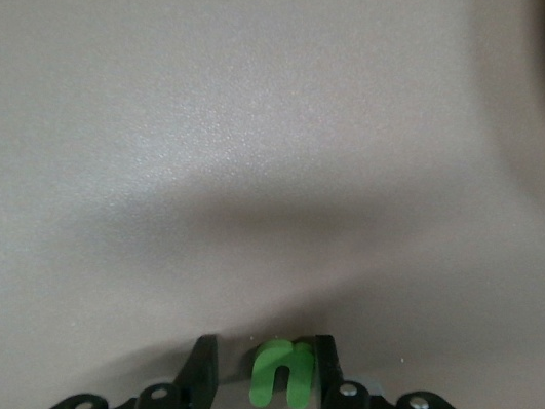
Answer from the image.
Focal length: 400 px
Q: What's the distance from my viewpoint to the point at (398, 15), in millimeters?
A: 151
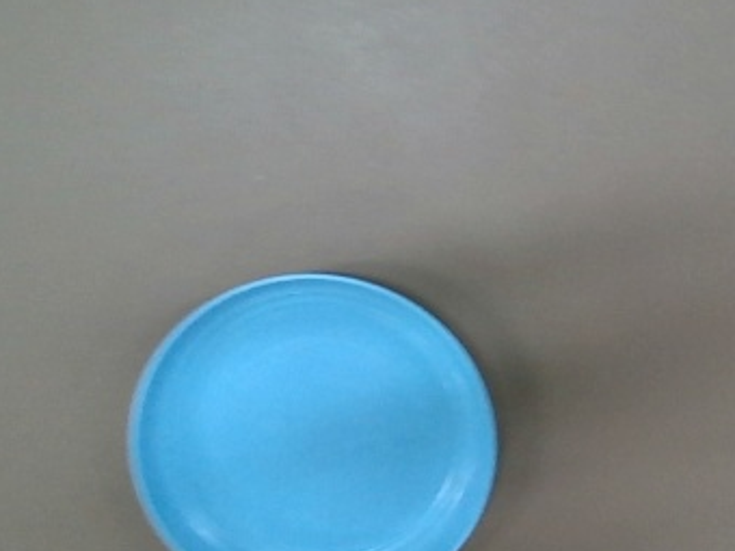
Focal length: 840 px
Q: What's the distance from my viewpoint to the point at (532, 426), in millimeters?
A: 479
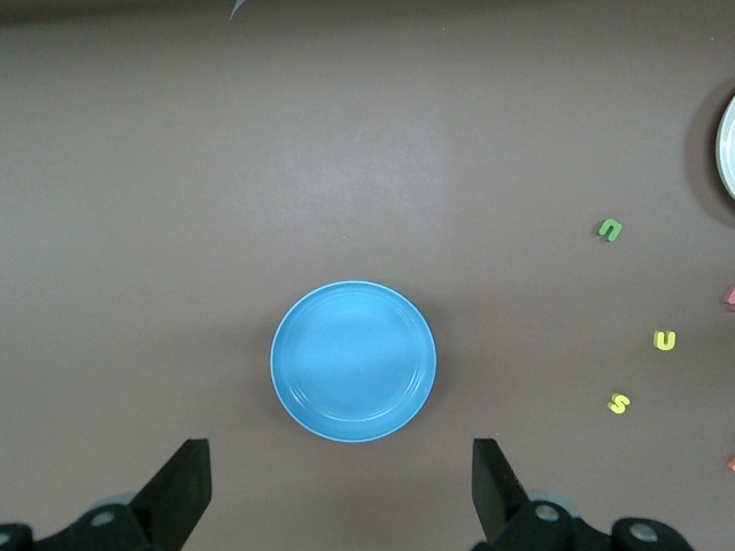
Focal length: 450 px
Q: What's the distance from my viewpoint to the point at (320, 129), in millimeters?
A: 526
